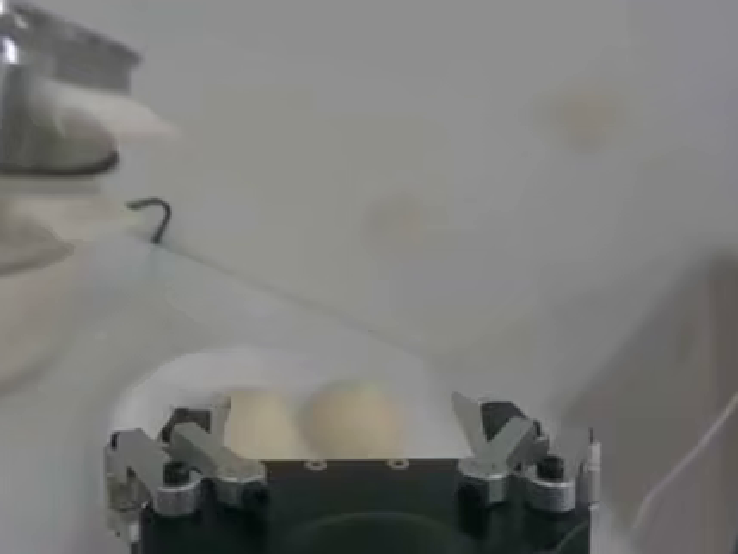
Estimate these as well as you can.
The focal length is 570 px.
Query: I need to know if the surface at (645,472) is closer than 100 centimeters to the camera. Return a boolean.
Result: True
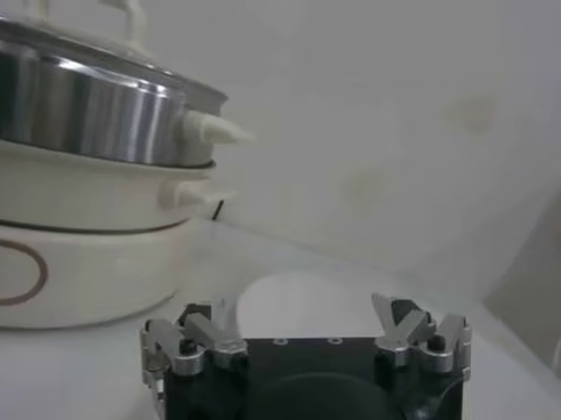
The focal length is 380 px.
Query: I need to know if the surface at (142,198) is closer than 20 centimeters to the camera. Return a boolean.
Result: False
